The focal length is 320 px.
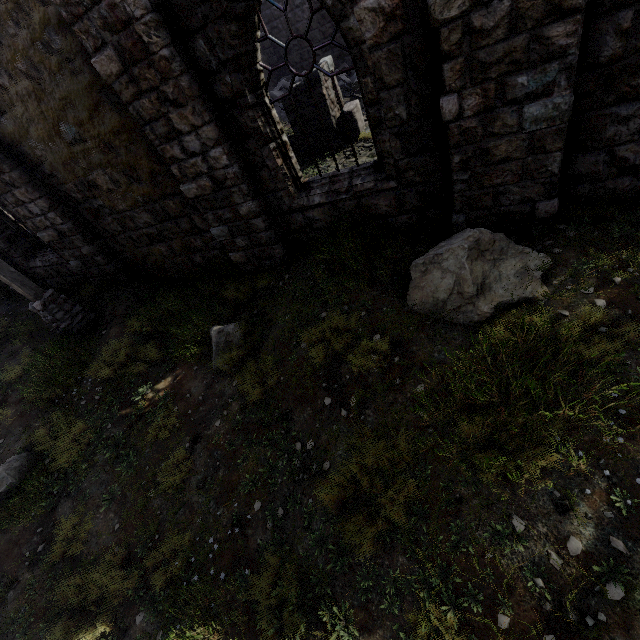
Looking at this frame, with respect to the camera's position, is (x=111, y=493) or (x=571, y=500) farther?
(x=111, y=493)

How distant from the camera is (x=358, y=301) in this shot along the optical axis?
5.30 meters

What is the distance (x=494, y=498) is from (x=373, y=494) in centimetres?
120

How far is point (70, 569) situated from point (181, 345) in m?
3.87

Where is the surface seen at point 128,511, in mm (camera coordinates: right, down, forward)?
(-2980, 2980, 4980)

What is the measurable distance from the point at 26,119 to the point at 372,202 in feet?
22.4

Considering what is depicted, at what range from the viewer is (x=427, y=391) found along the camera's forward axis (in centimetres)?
374

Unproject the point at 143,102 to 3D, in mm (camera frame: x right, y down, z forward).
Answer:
(-2747, -3385, 4980)

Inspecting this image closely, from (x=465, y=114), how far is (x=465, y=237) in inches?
58.7

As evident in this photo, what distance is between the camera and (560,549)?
265 centimetres

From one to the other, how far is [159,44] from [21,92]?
11.6ft

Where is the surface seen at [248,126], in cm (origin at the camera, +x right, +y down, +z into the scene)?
(-115, -311, 514)

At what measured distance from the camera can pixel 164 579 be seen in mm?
4203

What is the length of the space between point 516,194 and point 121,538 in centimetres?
762

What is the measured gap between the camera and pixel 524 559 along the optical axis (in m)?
2.71

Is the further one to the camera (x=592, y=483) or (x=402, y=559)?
(x=402, y=559)

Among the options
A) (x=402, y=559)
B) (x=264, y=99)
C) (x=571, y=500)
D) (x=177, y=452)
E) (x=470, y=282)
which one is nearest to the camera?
(x=571, y=500)

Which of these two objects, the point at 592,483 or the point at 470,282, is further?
the point at 470,282

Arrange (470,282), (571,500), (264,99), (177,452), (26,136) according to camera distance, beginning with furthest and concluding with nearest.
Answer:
(26,136)
(177,452)
(264,99)
(470,282)
(571,500)

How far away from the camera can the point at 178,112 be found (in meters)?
4.95

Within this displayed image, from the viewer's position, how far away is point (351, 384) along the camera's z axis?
14.6ft

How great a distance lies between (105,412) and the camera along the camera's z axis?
6320mm

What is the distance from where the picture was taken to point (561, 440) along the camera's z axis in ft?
9.99
